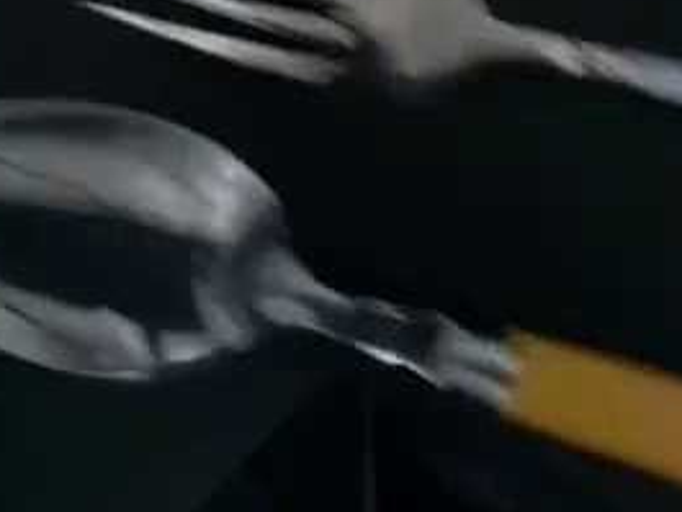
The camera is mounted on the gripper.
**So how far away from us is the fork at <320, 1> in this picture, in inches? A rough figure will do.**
~6 in.

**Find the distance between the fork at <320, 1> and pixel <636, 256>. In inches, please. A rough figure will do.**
~3 in.

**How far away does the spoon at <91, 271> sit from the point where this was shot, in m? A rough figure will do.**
~0.14 m.

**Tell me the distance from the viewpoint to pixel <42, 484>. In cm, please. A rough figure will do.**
~16 cm.

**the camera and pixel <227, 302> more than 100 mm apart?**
Yes.

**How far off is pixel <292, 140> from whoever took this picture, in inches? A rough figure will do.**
~6 in.

